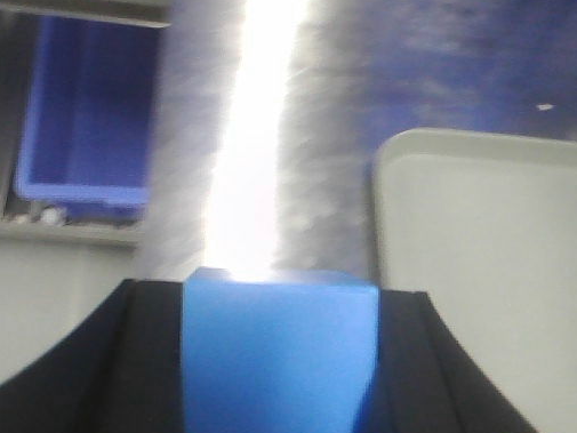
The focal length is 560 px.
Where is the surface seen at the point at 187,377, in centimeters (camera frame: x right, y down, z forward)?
(-1.7, 2.7, 9.5)

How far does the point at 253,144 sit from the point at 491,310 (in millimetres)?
163

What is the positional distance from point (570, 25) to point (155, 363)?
440 mm

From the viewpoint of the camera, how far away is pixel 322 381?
9.9cm

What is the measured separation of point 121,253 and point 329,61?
32.23 inches

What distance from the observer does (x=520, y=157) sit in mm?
354

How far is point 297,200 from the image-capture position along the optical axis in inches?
12.89

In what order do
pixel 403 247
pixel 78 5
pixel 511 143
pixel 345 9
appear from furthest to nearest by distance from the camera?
pixel 78 5
pixel 345 9
pixel 511 143
pixel 403 247

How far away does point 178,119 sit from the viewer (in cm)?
33.6

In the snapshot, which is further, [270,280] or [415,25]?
[415,25]

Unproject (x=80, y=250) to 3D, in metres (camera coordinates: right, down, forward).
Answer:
(-0.402, 0.066, 1.079)

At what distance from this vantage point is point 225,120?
1.119 ft

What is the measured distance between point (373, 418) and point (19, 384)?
0.06 metres

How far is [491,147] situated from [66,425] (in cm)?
32.5

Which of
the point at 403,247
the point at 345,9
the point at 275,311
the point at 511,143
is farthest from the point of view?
the point at 345,9

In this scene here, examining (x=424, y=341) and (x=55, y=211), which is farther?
(x=55, y=211)

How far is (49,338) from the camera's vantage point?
1.01m

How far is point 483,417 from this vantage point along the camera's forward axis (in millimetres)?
81

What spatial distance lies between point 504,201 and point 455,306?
7.8cm

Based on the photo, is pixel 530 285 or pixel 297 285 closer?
pixel 297 285

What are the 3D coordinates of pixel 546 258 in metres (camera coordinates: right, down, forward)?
(0.146, 0.024, 0.330)

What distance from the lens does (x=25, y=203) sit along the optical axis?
89.0 cm

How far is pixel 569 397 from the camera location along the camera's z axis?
29.7 centimetres
